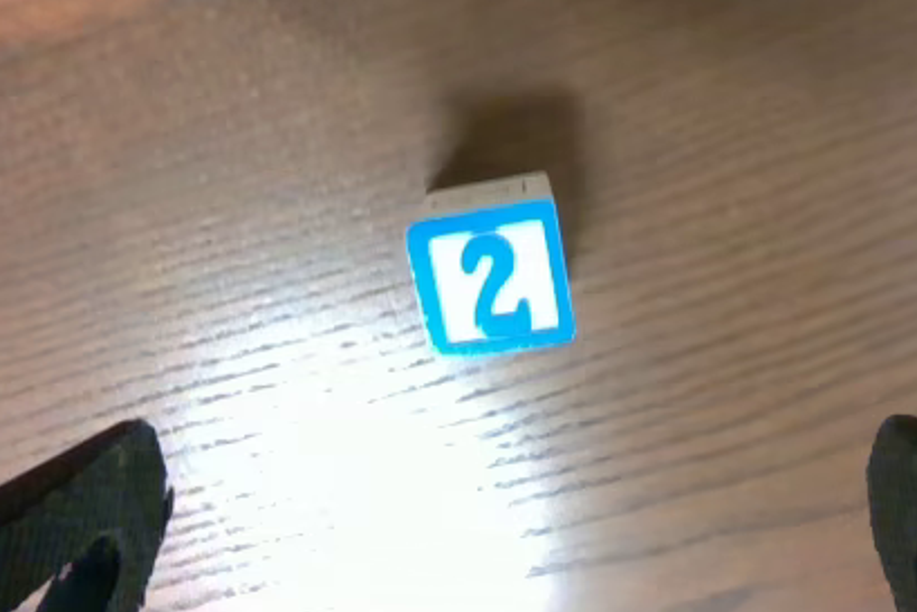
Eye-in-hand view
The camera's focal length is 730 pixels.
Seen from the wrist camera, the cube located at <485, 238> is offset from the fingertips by 0.4 cm to the left.
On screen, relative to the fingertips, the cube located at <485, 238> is higher.
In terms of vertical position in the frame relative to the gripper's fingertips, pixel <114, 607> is further down.
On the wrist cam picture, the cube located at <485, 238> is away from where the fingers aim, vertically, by 0.8 cm up.
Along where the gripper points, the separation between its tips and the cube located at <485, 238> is 5.4 cm.
